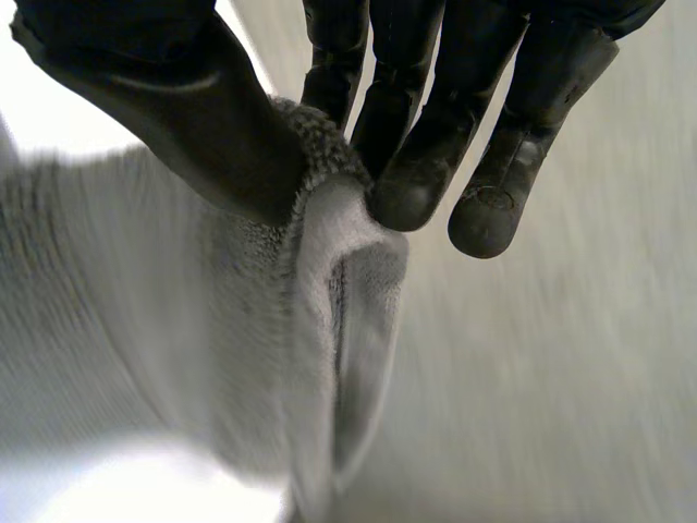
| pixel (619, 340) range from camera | 24 in |
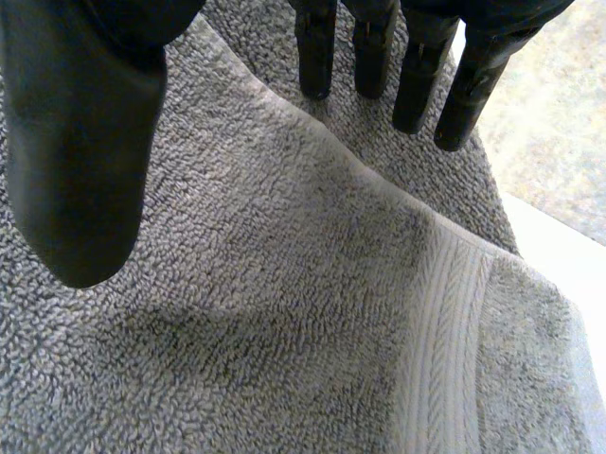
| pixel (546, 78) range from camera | 24 in |
